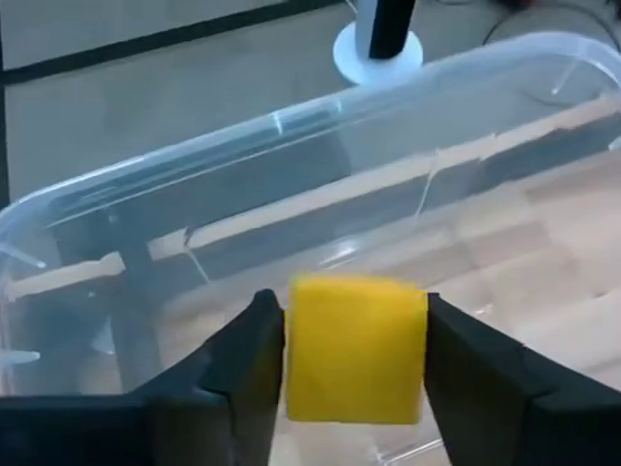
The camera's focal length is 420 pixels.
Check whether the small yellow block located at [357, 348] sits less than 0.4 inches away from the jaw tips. No
